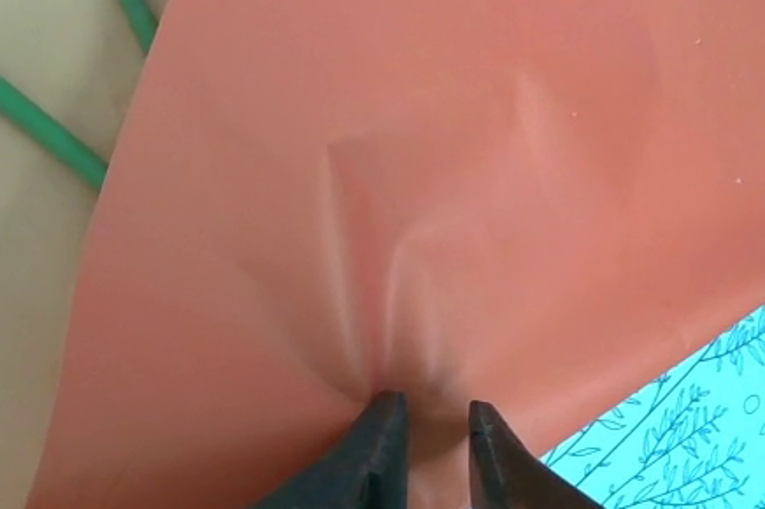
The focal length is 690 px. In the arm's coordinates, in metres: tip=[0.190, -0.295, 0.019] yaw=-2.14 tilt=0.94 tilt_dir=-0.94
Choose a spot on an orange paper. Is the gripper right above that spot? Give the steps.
Orange paper: pixel (453, 155)
Where the gripper would land: (420, 406)
Error right in the picture ≈ 0.007 m
Error up in the picture ≈ 0.056 m
Picture right, in the arm's axes = (cos(yaw), sin(yaw)) = (cos(-2.14), sin(-2.14)) = (-0.539, -0.842)
Picture up, in the arm's axes = (-sin(yaw), cos(yaw)) = (0.842, -0.539)
Move = error right * picture right + error up * picture up = 0.007 * (-0.539, -0.842) + 0.056 * (0.842, -0.539) = (0.043, -0.036) m
Target = tip + move = (0.190, -0.295) + (0.043, -0.036) = (0.233, -0.331) m
Distance to move = sqrt(0.043^2 + (-0.036)^2) = 0.056 m
Lined up (within 0.02 m)? 0.056 >= 0.02, so no
